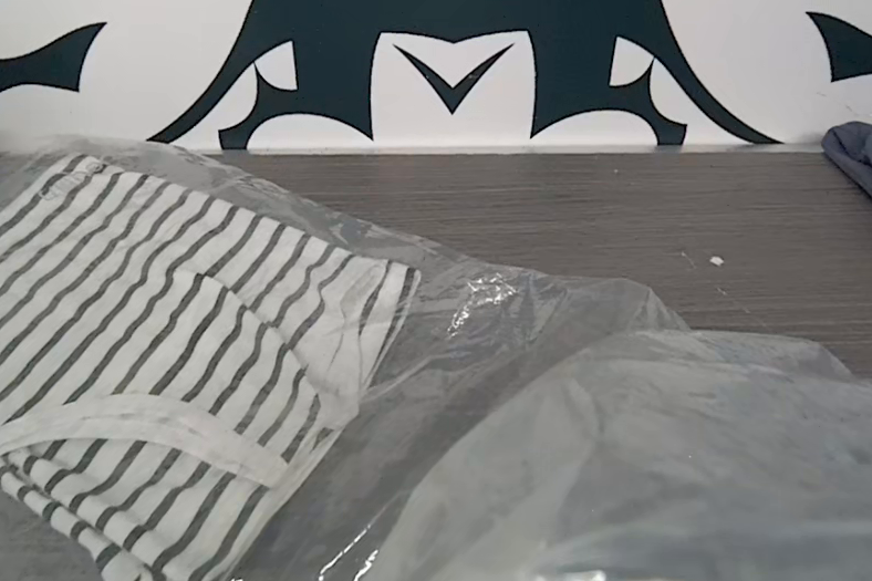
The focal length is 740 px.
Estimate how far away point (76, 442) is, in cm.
36.2
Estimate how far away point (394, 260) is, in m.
0.47
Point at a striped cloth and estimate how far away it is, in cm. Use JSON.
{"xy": [131, 356], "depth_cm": 40.1}
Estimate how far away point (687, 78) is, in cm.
54.5
